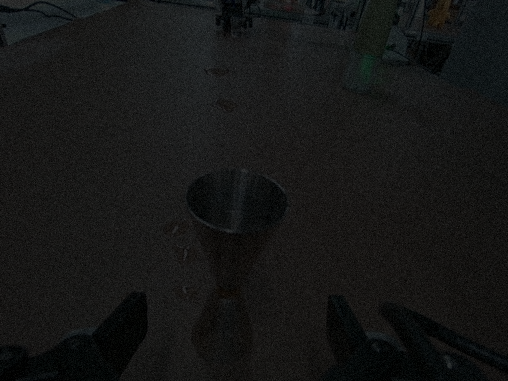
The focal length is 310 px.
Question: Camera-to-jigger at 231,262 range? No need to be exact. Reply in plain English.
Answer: The jigger at 231,262 is at a depth of 0.14 m.

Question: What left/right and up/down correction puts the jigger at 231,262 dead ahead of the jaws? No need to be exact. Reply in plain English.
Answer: The in-plane displacement between the gripper axis and the jigger at 231,262 amounts to 0.00 m left and 0.03 m up.

